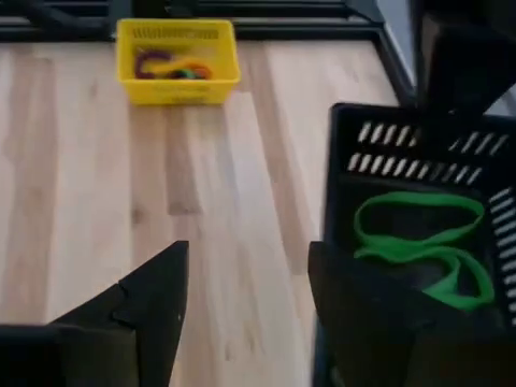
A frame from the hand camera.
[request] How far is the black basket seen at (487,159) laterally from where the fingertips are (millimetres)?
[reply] 139mm right.
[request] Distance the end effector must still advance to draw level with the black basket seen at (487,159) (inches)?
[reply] 3.5in.
